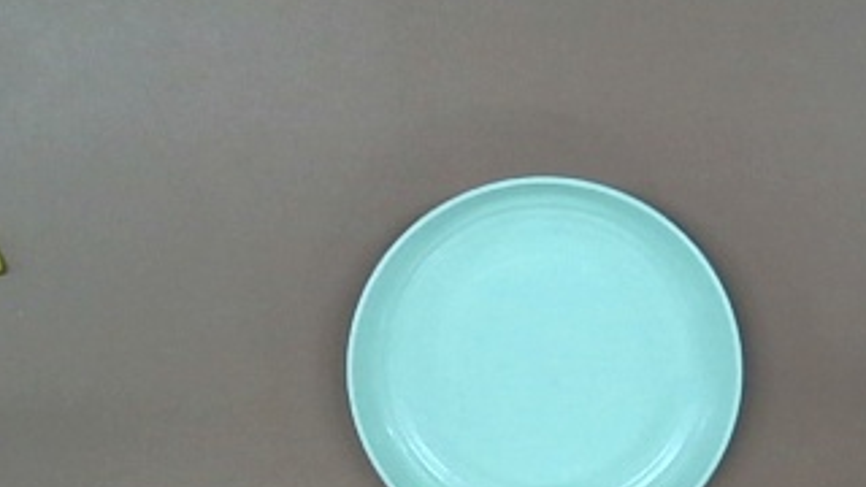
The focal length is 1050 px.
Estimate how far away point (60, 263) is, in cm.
54.8
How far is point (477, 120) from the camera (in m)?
0.528
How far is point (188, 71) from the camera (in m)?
0.527
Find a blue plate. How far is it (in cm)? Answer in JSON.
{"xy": [542, 350], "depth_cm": 54.3}
